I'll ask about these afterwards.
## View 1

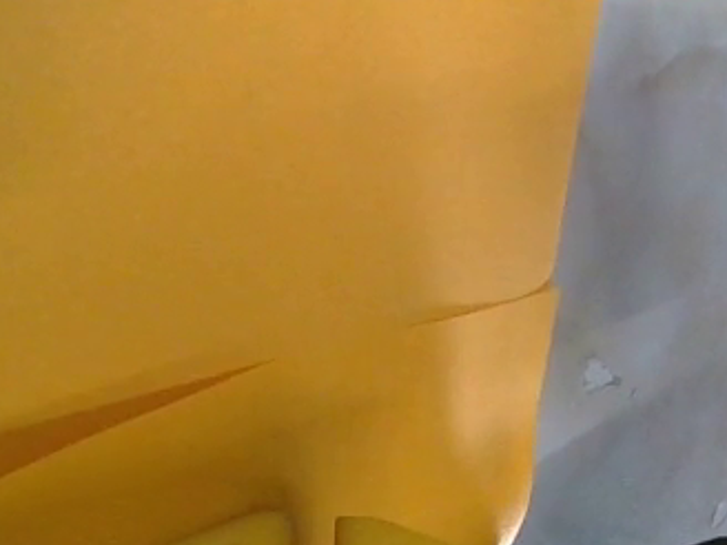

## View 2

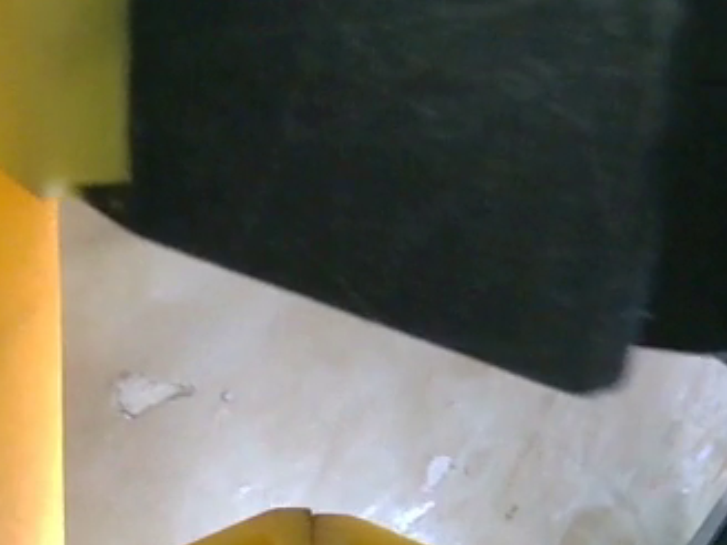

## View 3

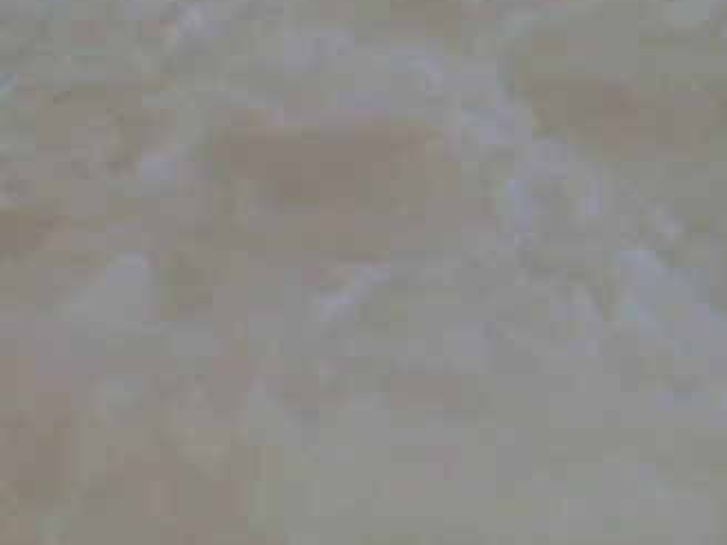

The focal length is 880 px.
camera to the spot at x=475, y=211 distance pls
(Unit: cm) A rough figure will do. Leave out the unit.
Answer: 20
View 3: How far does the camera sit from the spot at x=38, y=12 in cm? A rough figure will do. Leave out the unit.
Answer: 25
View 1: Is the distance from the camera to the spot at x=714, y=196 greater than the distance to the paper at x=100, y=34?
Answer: yes
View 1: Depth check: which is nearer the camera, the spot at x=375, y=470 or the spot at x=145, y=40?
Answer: spot at x=145, y=40
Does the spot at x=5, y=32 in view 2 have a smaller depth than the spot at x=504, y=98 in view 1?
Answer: yes
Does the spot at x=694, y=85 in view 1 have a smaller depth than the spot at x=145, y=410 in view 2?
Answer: no
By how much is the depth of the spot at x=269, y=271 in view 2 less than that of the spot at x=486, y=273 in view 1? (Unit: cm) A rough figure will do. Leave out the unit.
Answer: 5
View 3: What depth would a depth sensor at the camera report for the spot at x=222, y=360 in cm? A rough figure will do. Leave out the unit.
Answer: 18
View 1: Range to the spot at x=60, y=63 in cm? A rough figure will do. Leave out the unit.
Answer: 6
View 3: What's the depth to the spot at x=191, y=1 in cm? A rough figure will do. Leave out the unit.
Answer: 25
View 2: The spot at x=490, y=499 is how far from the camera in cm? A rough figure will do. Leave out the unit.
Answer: 20
